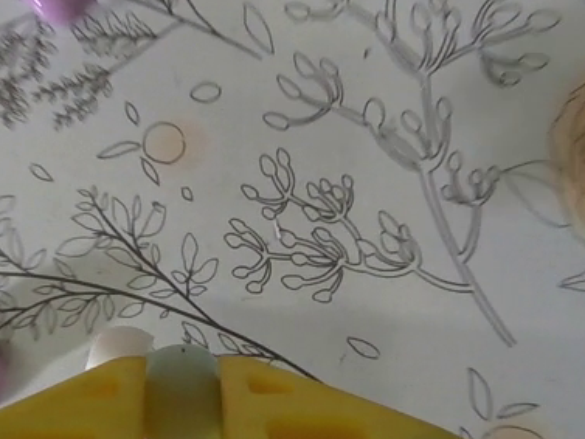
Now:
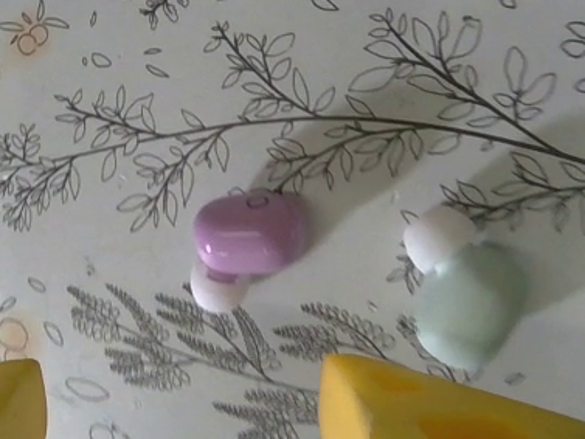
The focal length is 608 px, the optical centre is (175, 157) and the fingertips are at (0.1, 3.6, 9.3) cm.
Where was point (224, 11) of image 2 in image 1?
out of view
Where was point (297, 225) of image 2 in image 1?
[1, 373]
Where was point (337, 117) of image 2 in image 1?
[45, 276]
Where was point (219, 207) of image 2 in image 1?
out of view
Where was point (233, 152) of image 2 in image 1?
out of view
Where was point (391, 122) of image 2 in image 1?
[90, 285]
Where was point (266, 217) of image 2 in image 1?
out of view
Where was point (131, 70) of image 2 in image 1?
out of view
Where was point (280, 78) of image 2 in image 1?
out of view
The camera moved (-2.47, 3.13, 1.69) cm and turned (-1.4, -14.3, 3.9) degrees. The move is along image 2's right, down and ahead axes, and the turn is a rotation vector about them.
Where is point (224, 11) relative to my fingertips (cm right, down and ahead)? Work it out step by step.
In image 1: out of view, so can't triangulate
Depth ~ 12.7 cm
Right of the camera = (x - centre x) * depth / focal length = (224 - 175) * 12.7 / 608 = 1.0 cm
Down from the camera = (y - centre y) * depth / focal length = (11 - 157) * 12.7 / 608 = -3.0 cm
From the fingertips = (right, down, depth) - fingertips = (1.0, -3.0, 12.7) - (0.1, 3.6, 9.3) = (0.9, -6.6, 3.4) cm
Between the fingers? no
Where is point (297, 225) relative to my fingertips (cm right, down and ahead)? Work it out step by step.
In image 1: (1, 373)
Lens distortion: small
With the camera's turn undone = (1, 373) rotated by (1.4, 14.3, -3.9) degrees = (172, 355)
Shift in y = 355 - 225 = 130 px
Pixels from centre = 355 - 157 = 198 px
Depth = (focal length * move down - pixels from centre * move ahead) / shift = (608 * 3.13 - 198 * 1.69) / 130 = (1903.04 - 334.62) / 130 = 1568.42 / 130 = 12.1 cm
Right of the camera = (x - centre x) * depth / focal length = (297 - 175) * 12.1 / 608 = 2.4 cm
Down from the camera = (y - centre y) * depth / focal length = (225 - 157) * 12.1 / 608 = 1.4 cm
From the fingertips = (right, down, depth) - fingertips = (2.4, 1.4, 12.1) - (0.1, 3.6, 9.3) = (2.3, -2.2, 2.8) cm
Between the fingers? no
